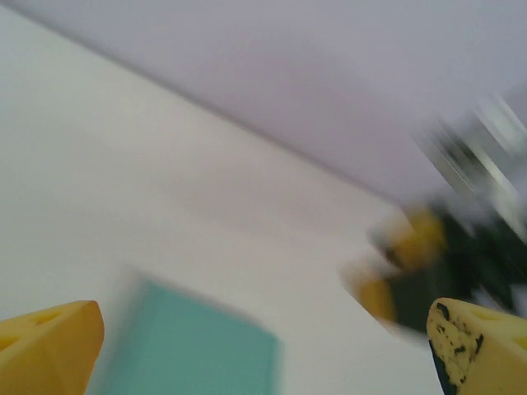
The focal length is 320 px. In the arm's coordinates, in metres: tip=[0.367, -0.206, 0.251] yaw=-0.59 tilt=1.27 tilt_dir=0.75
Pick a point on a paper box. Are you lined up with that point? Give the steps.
Paper box: pixel (189, 346)
Spot straight below the gripper: below the picture
Offset right in the picture ≈ 0.082 m
Offset up in the picture ≈ 0.067 m
Picture right, in the arm's axes = (cos(yaw), sin(yaw)) = (cos(-0.59), sin(-0.59)) = (0.831, -0.556)
Picture up, in the arm's axes = (-sin(yaw), cos(yaw)) = (0.556, 0.831)
Move = offset right × picture right + offset up × picture up = 0.082 × (0.831, -0.556) + 0.067 × (0.556, 0.831) = (0.105, 0.010) m
Goal = tip + move = (0.367, -0.206) + (0.105, 0.010) = (0.472, -0.196) m
Length of the move = √(0.105² + 0.010²) = 0.105 m
Lined up (within 0.02 m)? 0.105 ≥ 0.02, so no
